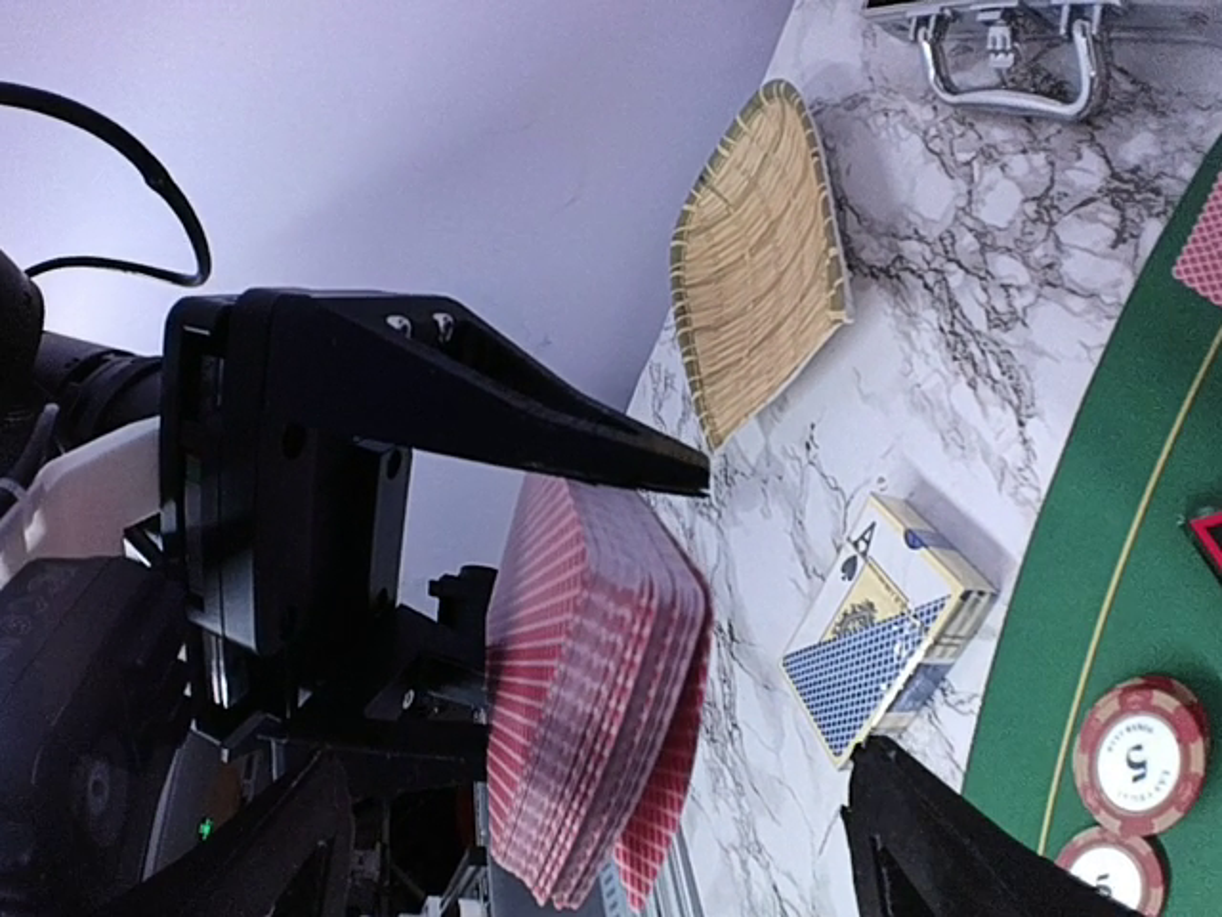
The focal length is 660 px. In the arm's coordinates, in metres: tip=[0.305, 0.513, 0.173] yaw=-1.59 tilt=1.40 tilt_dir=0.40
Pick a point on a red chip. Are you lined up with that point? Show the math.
Red chip: pixel (1131, 768)
Spot straight below the gripper: (602, 787)
Error right in the picture ≈ 0.017 m
Error up in the picture ≈ -0.010 m (as if seen from straight overhead; perspective puts the point's pixel above the landing spot)
Picture right, in the arm's axes = (cos(yaw), sin(yaw)) = (cos(-1.59), sin(-1.59)) = (-0.019, -1.000)
Picture up, in the arm's axes = (-sin(yaw), cos(yaw)) = (1.000, -0.019)
Move = error right × picture right + error up × picture up = 0.017 × (-0.019, -1.000) + (-0.010) × (1.000, -0.019) = (-0.010, -0.017) m
Goal = tip + move = (0.305, 0.513) + (-0.010, -0.017) = (0.295, 0.496) m
Length of the move = √((-0.010)² + (-0.017)²) = 0.01972 m
Lined up (within 0.02 m)? 0.01972 < 0.02, so yes
